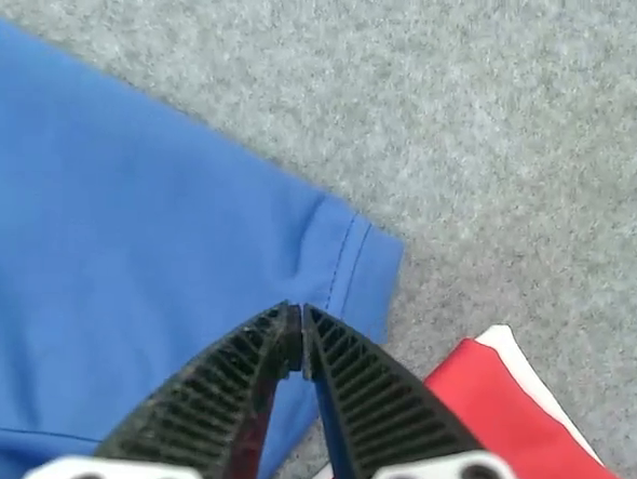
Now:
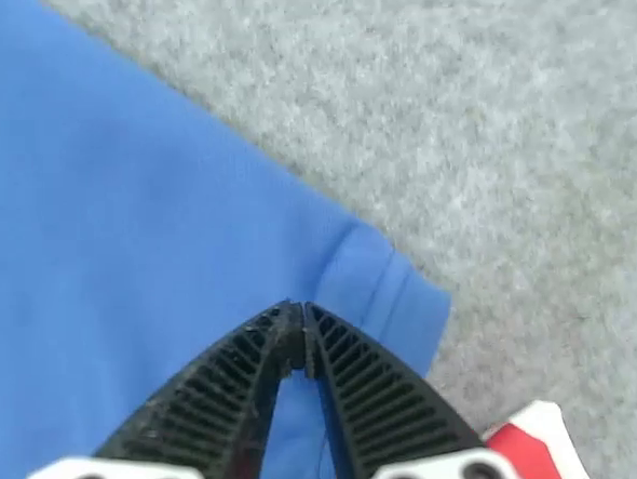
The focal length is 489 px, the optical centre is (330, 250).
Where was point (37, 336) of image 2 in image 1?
[94, 309]
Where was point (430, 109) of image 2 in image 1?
[372, 105]
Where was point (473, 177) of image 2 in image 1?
[414, 153]
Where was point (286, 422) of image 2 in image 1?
hidden
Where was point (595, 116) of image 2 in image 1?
[503, 95]
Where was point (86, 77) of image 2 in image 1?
[114, 110]
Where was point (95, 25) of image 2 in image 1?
[117, 72]
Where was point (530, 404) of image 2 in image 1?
[487, 330]
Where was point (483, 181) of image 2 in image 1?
[422, 155]
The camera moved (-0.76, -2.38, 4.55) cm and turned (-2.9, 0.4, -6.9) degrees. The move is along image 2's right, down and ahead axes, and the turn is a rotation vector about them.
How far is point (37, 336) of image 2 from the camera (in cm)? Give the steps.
Same point in image 1: (94, 309)
Lens distortion: small
Without the rotation = (94, 309) rotated by (2.9, -0.4, 6.9) degrees = (87, 255)
Parallax in y = 255 − 336 = -81 px
Pixels from centre = 255 − 250 = 5 px
Depth = (focal length × move down − pixels from centre × move ahead) ÷ parallax = (489 × (-2.38) − 5 × 4.55) ÷ (-81) = (-1163.82 − 22.75) ÷ (-81) = -1186.57 ÷ (-81) = 14.6 cm
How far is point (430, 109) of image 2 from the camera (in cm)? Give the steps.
Same point in image 1: (372, 105)
Lens distortion: small
Without the rotation = (372, 105) rotated by (2.9, -0.4, 6.9) degrees = (388, 84)
Parallax in x = 388 − 430 = -42 px
Pixels from centre = 388 − 330 = 58 px
Depth = (focal length × move right − pixels from centre × move ahead) ÷ parallax = (489 × (-0.76) − 58 × 4.55) ÷ (-42) = (-371.64 − 263.9) ÷ (-42) = -635.54 ÷ (-42) = 15.1 cm
